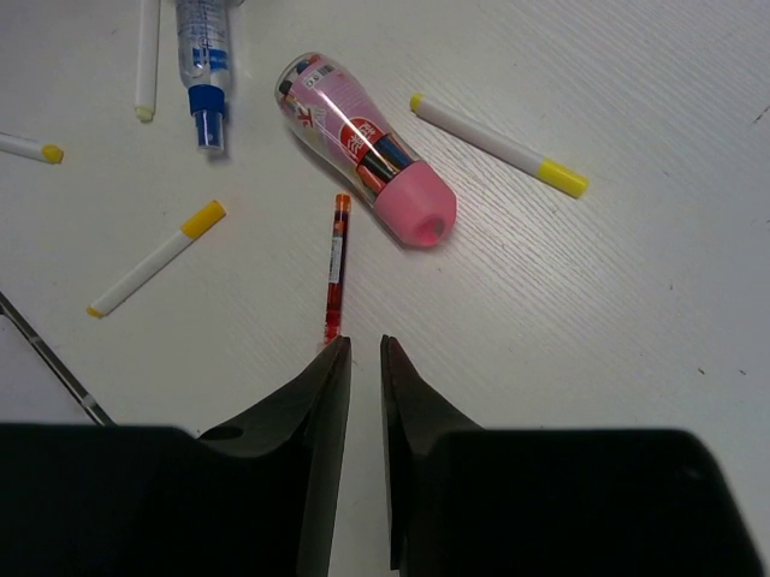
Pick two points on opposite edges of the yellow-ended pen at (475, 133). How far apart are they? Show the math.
Real span ≈ 12.4 cm
Edge pixels: (410, 100), (585, 190)
Apparent span = √((585 - 410)² + (190 - 100)²) = 197 px
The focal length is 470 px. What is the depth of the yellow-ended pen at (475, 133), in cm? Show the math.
Depth = focal length · real span / apparent span = 470 · 12.4 / 197 = 29.6 cm
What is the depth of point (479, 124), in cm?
29.7
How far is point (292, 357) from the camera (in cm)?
31.4
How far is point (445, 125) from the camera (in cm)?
30.2
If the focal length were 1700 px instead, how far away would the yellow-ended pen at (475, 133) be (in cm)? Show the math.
Depth = focal length · real span / apparent span = 1700 · 12.4 / 197 = 107.0 cm
